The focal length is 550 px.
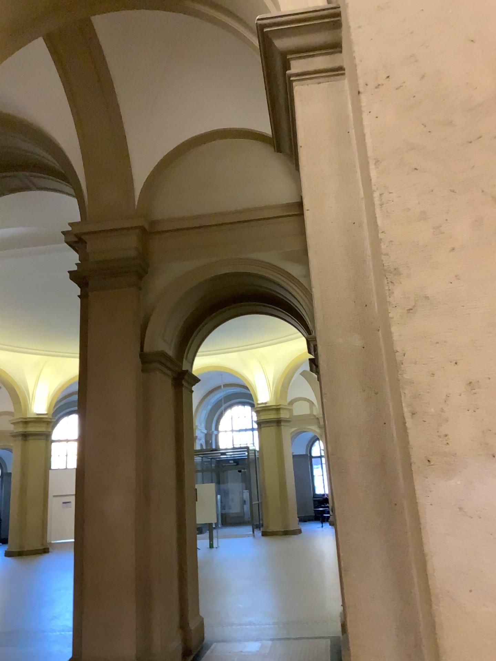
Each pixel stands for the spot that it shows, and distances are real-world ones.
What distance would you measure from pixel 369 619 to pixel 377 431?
0.47 metres

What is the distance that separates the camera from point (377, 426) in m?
1.50

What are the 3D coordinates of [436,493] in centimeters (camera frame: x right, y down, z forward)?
(44, 39, 127)

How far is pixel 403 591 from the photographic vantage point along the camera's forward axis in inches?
52.2

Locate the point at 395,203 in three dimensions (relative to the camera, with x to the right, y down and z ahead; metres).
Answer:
(0.40, -0.32, 1.47)

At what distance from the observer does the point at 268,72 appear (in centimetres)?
192

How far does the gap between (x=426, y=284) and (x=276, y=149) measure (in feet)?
3.23

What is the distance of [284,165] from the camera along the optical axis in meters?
2.13

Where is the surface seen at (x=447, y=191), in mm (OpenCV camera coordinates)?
(528, -349, 1452)

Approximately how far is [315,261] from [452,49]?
71 centimetres

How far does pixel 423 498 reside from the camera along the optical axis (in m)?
1.27

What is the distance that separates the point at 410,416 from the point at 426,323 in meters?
0.24

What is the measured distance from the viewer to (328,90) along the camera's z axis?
1804 millimetres

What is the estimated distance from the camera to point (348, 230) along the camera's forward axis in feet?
5.45

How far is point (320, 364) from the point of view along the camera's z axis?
1.56m

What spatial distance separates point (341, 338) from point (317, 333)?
8 centimetres

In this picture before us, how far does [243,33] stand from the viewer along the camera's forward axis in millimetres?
1933

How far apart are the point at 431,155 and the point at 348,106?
38cm
